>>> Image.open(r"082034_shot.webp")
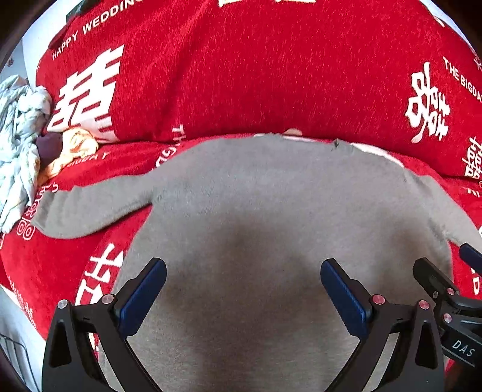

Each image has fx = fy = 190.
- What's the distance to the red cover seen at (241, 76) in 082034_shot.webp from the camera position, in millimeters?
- around 275 mm
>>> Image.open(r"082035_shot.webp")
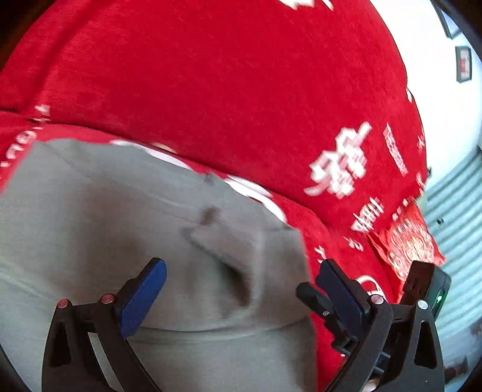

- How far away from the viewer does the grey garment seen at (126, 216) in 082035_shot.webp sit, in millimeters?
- around 171 mm
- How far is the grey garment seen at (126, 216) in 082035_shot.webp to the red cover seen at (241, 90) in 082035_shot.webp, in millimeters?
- around 203 mm
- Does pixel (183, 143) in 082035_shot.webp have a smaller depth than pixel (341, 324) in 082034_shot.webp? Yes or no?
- no
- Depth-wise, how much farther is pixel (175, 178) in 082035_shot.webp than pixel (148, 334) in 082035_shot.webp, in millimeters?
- around 135 mm
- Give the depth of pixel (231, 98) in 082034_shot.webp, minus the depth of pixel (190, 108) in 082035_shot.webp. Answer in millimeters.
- 98 mm
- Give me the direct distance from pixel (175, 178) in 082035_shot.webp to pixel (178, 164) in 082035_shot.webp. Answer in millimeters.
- around 40 mm
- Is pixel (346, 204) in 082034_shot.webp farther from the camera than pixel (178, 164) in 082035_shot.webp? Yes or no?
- no
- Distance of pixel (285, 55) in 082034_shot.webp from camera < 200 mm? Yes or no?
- no
